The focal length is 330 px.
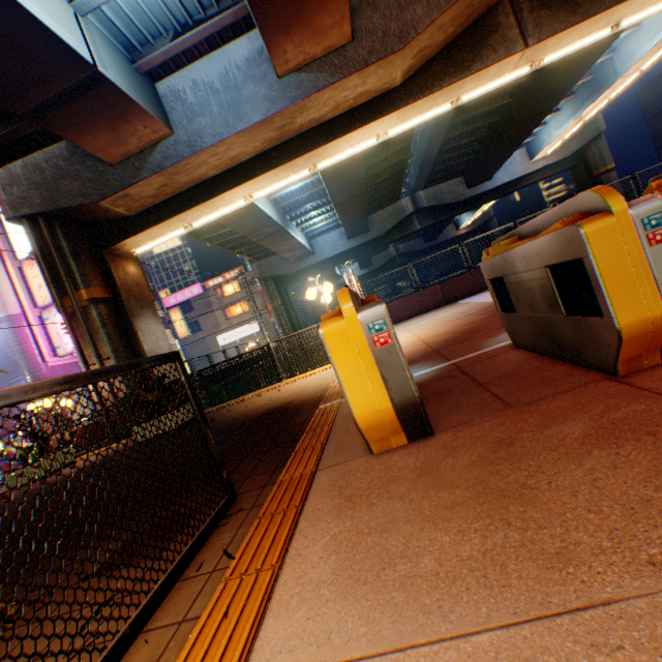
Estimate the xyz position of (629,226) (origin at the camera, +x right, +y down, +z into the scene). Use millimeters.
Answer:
(1799, -633, 1995)

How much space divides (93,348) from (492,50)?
14818 millimetres

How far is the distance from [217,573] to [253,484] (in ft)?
3.32

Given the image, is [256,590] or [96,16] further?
[96,16]

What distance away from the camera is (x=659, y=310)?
6.58 feet

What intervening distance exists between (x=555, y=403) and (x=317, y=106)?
995 centimetres

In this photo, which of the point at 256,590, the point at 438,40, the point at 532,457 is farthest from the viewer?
the point at 438,40

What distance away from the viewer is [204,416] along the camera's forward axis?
2.41m

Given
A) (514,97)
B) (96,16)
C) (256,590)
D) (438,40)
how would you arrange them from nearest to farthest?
(256,590) → (96,16) → (438,40) → (514,97)

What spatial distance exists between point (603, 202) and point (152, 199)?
11843 millimetres

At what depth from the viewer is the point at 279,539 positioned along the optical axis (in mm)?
1848

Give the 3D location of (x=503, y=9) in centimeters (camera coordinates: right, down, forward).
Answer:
(482, -899, 927)

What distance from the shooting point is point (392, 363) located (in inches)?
88.4

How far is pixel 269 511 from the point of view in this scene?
7.24ft

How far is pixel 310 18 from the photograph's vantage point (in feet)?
24.7

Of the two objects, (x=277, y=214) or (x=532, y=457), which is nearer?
(x=532, y=457)

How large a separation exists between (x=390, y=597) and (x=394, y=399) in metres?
1.17

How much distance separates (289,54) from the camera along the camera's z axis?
8250 mm

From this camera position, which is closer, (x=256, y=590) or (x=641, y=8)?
(x=256, y=590)

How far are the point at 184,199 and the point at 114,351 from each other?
5.50 metres

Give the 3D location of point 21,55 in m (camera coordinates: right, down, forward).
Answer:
(-5.67, -5.05, 6.06)

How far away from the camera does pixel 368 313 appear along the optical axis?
7.35 ft

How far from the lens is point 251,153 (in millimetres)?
10258
